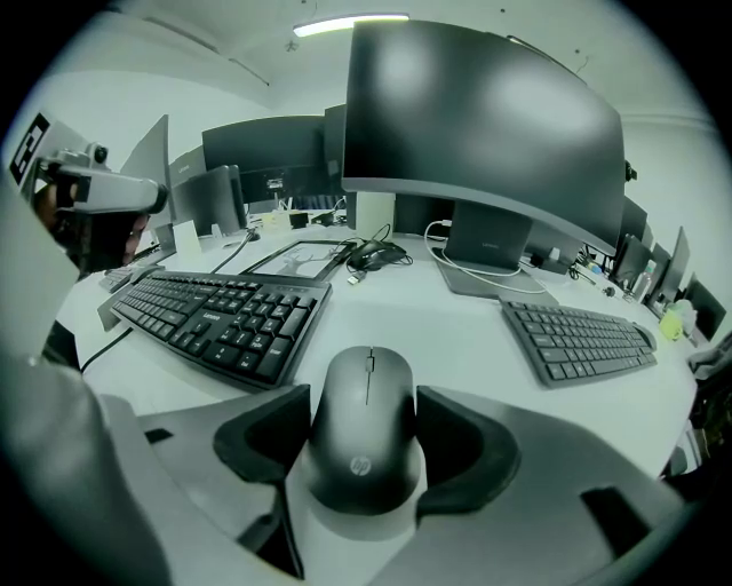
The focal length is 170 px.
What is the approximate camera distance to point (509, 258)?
0.967 feet

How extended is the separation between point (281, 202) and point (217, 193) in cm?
29.4

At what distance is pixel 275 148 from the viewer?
1.789ft

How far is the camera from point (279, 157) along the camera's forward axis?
0.574 meters

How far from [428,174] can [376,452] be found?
27.2cm

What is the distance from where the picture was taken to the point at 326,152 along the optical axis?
0.559m

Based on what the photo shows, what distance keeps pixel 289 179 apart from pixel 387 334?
0.810 m

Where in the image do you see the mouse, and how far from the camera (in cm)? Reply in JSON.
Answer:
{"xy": [364, 427], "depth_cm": 7.3}

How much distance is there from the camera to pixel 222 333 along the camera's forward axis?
5.11 inches

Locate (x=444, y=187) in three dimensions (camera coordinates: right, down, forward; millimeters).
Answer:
(102, -141, 191)

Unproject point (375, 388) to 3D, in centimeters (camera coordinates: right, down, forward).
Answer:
(0.5, 5.1, 8.8)

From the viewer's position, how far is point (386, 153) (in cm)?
18.5

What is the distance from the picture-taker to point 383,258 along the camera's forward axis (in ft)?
0.953

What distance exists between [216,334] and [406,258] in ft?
1.052

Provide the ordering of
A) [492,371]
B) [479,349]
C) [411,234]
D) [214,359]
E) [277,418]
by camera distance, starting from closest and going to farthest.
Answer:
[277,418], [214,359], [492,371], [479,349], [411,234]

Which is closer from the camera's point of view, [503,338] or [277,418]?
[277,418]

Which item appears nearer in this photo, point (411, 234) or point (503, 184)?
point (503, 184)

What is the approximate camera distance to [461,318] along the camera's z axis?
0.625 ft
